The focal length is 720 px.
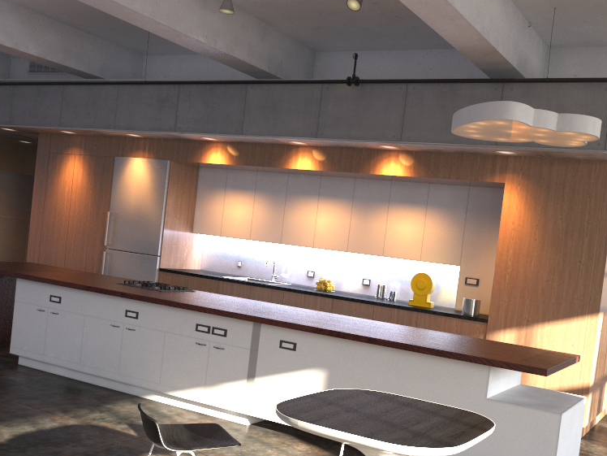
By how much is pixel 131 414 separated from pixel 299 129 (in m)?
3.49

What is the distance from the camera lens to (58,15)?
9189mm

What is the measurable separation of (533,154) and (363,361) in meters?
2.82

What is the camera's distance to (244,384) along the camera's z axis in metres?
6.10

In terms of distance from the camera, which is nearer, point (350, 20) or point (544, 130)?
point (544, 130)

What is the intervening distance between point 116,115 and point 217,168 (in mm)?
1403

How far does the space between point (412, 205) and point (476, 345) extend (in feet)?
9.73

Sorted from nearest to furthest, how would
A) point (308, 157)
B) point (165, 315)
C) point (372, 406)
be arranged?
1. point (372, 406)
2. point (165, 315)
3. point (308, 157)

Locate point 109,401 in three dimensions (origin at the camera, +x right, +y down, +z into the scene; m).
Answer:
(-1.73, 1.55, 6.53)

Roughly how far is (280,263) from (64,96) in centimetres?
361

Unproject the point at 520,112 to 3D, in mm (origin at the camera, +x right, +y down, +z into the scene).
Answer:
(1551, -826, 5084)

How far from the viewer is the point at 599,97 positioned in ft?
20.5

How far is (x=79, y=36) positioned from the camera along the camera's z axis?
9.79m

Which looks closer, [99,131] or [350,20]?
[350,20]

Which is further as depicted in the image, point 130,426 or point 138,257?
point 138,257

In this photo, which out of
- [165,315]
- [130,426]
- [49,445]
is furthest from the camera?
[165,315]

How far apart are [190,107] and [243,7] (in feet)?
4.93

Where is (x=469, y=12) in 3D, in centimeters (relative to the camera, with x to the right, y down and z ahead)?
(129, -167, 561)

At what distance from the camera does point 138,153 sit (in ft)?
32.4

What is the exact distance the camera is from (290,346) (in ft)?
19.3

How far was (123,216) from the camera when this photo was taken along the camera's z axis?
9859 mm

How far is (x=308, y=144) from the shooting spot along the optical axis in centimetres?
830

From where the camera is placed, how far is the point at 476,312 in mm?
7388
